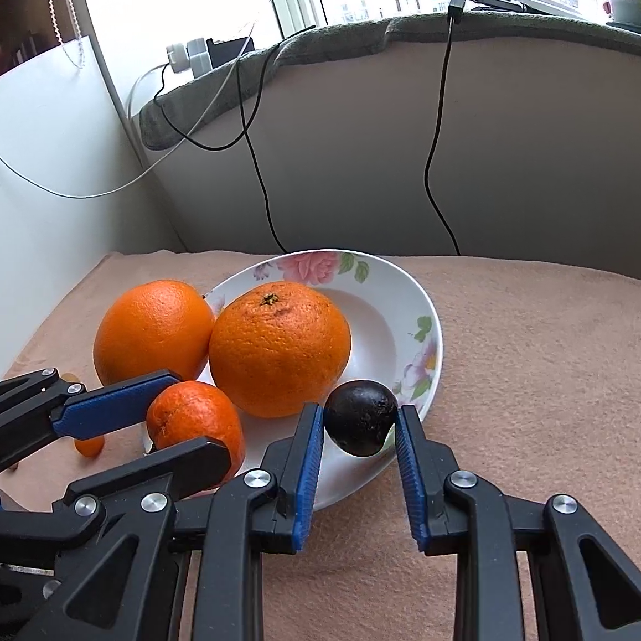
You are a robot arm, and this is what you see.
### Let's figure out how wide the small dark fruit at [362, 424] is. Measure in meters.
0.025 metres

